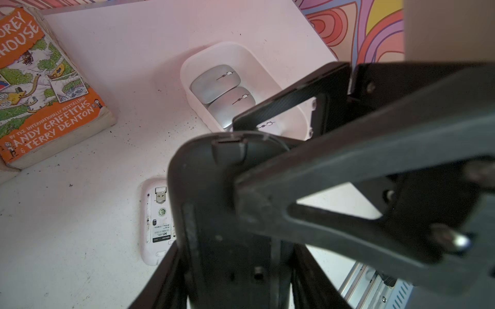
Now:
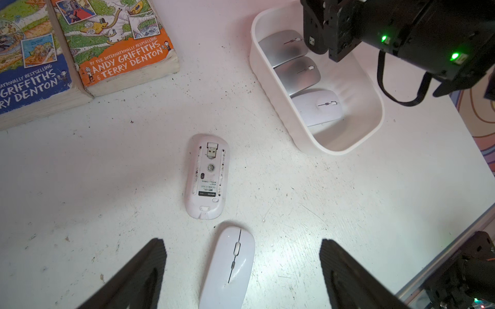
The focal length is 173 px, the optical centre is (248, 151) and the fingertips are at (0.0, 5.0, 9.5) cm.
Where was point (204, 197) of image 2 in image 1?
[159, 242]
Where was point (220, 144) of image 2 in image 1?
[168, 185]
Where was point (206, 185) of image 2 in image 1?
[159, 230]
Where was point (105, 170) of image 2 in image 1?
[45, 244]
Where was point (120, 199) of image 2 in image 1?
[67, 269]
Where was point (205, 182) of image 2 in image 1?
[158, 228]
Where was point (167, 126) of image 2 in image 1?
[112, 180]
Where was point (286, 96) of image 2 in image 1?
[220, 129]
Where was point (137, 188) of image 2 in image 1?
[86, 252]
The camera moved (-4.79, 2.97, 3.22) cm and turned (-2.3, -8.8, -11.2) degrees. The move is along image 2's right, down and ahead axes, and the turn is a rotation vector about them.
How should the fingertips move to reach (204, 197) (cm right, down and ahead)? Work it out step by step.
In image 1: (159, 242)
Lens distortion: small
Corrected for the turn = (159, 242) rotated by (2.3, 8.8, 11.2) degrees = (178, 213)
Parallax in x = 178 - 204 = -26 px
Pixels from centre = 178 - 248 = -70 px
Depth = (focal length * move right - pixels from centre * move ahead) / parallax = (173 * (-4.79) - (-70) * 3.22) / (-26) = (-828.67 - (-225.4)) / (-26) = -603.27 / (-26) = 23.2 cm
Right of the camera ≈ -5.9 cm
Down from the camera ≈ 5.8 cm
From the fingertips = (right, down, depth) - fingertips = (-5.9, 5.8, 23.2) - (0.0, 5.0, 9.5) = (-5.9, 0.8, 13.7) cm
Would closing now pinch that exact spot? no
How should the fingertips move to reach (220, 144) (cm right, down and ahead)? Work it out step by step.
In image 1: (168, 185)
Lens distortion: small
Corrected for the turn = (168, 185) rotated by (2.3, 8.8, 11.2) degrees = (195, 163)
Parallax in x = 195 - 220 = -25 px
Pixels from centre = 195 - 248 = -53 px
Depth = (focal length * move right - pixels from centre * move ahead) / parallax = (173 * (-4.79) - (-53) * 3.22) / (-25) = (-828.67 - (-170.66)) / (-25) = -658.01 / (-25) = 26.3 cm
Right of the camera = (x - centre x) * depth / focal length = (220 - 248) * 26.3 / 173 = -4.3 cm
Down from the camera = (y - centre y) * depth / focal length = (144 - 151) * 26.3 / 173 = -1.1 cm
From the fingertips = (right, down, depth) - fingertips = (-4.3, -1.1, 26.3) - (0.0, 5.0, 9.5) = (-4.3, -6.1, 16.8) cm
Would closing now pinch that exact spot? no
